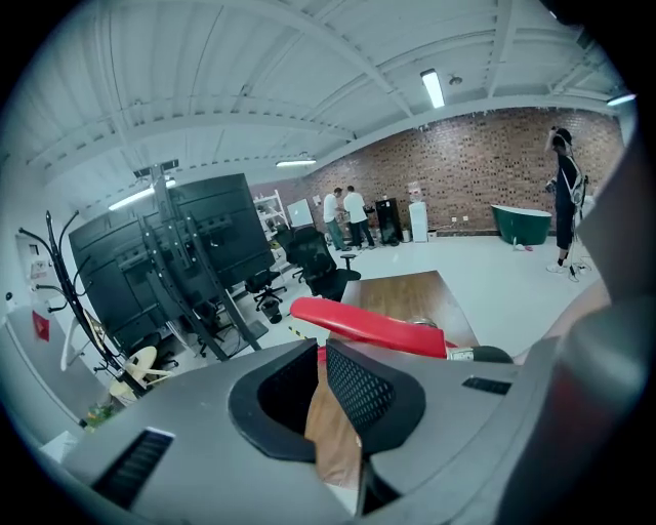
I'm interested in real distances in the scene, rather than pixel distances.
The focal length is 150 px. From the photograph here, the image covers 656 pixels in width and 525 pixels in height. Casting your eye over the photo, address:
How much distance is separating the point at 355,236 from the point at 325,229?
1.753 m

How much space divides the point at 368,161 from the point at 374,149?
13.60 inches

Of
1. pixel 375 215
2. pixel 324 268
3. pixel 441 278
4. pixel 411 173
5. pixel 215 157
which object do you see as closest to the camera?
pixel 441 278

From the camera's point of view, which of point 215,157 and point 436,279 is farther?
point 215,157

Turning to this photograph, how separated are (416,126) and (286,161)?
118.39 inches

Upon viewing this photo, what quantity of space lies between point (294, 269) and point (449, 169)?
164.54 inches

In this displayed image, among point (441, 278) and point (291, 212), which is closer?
point (441, 278)

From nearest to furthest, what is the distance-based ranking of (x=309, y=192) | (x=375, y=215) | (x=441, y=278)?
(x=441, y=278)
(x=375, y=215)
(x=309, y=192)

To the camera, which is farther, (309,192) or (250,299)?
(309,192)

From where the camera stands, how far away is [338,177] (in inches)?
168.52

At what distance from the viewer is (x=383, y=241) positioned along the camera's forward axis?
12.152 ft

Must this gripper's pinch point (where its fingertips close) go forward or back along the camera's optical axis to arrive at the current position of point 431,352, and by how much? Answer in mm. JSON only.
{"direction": "back", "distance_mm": 40}

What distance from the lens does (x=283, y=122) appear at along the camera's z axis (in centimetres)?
202.0

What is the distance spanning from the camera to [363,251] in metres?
3.674

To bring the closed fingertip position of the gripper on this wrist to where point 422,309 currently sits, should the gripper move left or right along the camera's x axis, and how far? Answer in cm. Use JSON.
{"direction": "right", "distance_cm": 45.5}

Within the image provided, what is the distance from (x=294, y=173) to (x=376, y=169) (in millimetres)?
2698

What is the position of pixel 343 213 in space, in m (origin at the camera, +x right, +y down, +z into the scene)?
(0.620, -1.285, 4.451)

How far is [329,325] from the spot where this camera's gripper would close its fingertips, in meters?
0.011

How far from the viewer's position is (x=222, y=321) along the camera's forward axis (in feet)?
7.017

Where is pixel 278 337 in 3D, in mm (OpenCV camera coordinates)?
(-552, 1002, 1747)

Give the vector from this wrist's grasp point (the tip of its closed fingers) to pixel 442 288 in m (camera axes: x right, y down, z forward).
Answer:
(0.628, 0.115, 0.585)

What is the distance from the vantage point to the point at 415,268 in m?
2.269

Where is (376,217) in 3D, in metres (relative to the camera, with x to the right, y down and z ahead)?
(1.375, -1.006, 3.768)

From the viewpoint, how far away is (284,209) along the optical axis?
17.866 ft

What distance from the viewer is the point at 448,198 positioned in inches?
103.56

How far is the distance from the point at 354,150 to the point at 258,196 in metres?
2.974

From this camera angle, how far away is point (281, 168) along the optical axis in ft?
14.242
